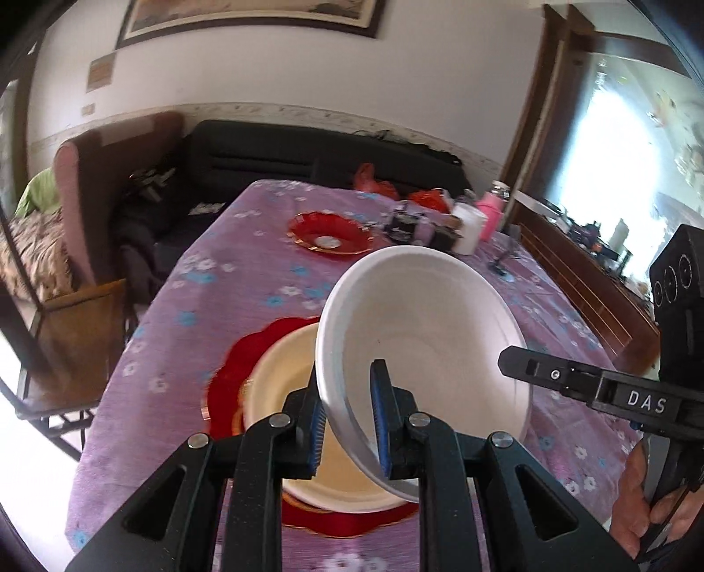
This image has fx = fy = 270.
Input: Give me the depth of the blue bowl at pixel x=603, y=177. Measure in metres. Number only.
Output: not in frame
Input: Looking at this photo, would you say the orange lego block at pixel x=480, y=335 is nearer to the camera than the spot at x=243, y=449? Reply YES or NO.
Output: no orange lego block in view
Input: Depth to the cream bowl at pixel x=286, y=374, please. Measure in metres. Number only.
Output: 0.183
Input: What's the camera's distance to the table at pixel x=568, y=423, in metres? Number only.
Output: 0.276
